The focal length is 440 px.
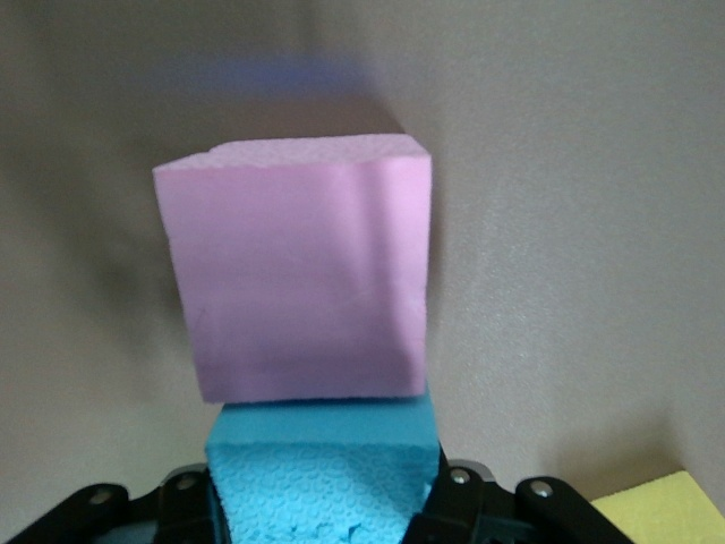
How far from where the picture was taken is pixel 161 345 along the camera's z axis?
7.09 inches

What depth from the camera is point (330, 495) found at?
4.43 inches

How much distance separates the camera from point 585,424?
0.19 meters

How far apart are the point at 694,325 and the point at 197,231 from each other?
0.18 m

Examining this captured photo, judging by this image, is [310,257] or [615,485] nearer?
[310,257]

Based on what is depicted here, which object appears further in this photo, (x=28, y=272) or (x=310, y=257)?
(x=28, y=272)

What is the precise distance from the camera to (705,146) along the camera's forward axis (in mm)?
145

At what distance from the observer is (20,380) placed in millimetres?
189

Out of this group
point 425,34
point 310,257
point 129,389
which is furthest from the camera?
point 129,389

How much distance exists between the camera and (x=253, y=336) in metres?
0.11

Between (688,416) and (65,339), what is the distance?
0.870 ft

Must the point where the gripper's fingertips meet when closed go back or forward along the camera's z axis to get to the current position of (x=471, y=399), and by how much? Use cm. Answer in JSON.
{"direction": "forward", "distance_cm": 2.2}

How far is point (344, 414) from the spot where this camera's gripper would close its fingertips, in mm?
52

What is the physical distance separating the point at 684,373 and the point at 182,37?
0.739ft

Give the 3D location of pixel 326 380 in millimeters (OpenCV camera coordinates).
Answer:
(-10, 28, 113)

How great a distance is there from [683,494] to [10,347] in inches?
11.57

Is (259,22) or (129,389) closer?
(259,22)

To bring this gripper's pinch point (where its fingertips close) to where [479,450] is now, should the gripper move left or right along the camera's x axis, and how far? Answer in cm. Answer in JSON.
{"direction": "right", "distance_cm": 6.2}

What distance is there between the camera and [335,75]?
0.14 metres

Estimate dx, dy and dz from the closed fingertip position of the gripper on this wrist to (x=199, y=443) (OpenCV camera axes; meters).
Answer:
(-0.064, 0.018, 0.034)

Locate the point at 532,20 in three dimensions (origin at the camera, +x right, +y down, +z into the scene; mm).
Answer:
(51, -77, 133)

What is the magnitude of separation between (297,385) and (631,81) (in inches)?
5.47

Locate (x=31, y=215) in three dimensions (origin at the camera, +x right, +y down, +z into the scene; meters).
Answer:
(-0.124, -0.021, 0.161)

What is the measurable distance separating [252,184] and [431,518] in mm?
80

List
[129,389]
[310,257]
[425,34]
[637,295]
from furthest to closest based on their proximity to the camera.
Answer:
[129,389], [637,295], [425,34], [310,257]

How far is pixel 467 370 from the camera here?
0.18m

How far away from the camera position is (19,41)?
5.49 inches
